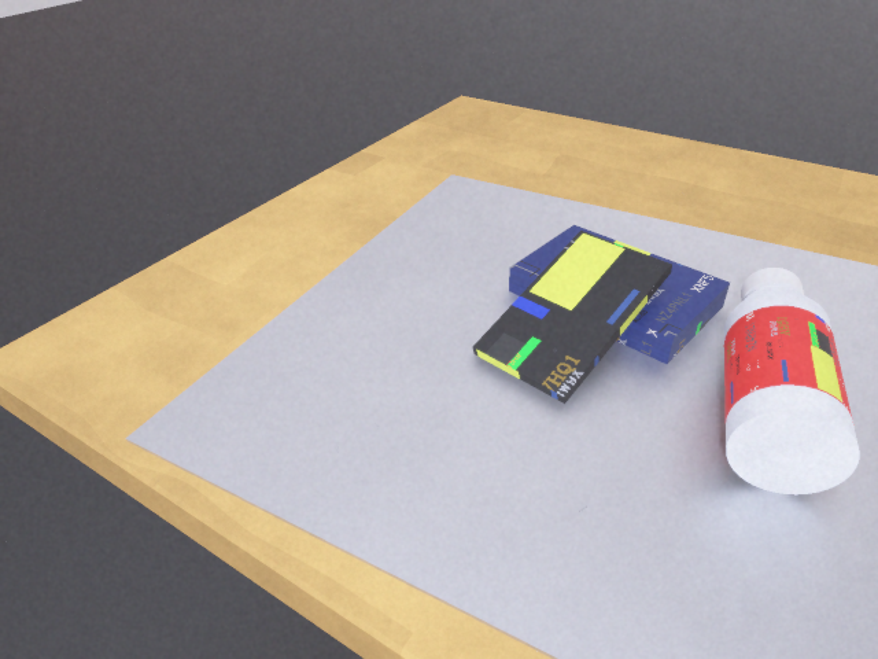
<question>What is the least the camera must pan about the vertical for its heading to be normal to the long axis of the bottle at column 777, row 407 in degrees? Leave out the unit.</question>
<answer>72</answer>
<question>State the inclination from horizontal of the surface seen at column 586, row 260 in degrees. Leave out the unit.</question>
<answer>16</answer>
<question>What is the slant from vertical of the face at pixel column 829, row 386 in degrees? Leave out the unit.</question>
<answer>64</answer>
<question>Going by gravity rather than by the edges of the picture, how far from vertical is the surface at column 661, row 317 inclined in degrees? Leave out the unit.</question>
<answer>90</answer>
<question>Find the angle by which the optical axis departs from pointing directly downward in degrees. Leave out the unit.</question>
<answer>52</answer>
